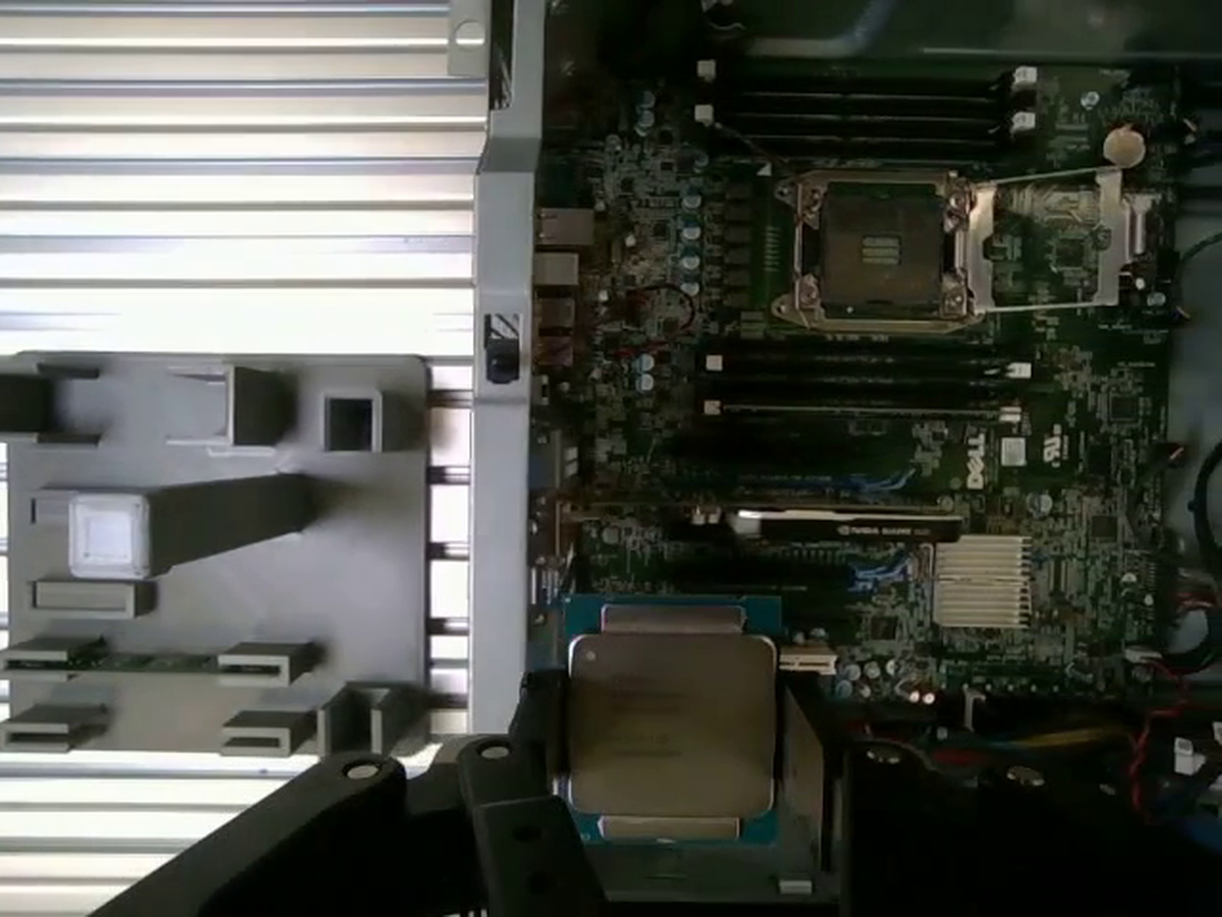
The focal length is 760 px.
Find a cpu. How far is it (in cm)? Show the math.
Position in the image: (669, 723)
Edge pixels: (666, 842), (669, 599)
Apparent size = √((669 − 666)² + (842 − 599)²) = 243 px
True size ≈ 5.1 cm
Distance = focal length × true size / apparent size = 760 × 5.1 / 243 = 16.0 cm
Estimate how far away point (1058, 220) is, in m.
0.36
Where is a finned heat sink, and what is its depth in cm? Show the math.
Position in the image: (986, 579)
Edge pixels: (934, 582), (1028, 582)
Apparent size = 1028 − 934 = 94 px
True size ≈ 4.6 cm
Distance = focal length × true size / apparent size = 760 × 4.6 / 94 = 37.2 cm
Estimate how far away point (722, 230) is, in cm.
36.2
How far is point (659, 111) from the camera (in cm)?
36.1
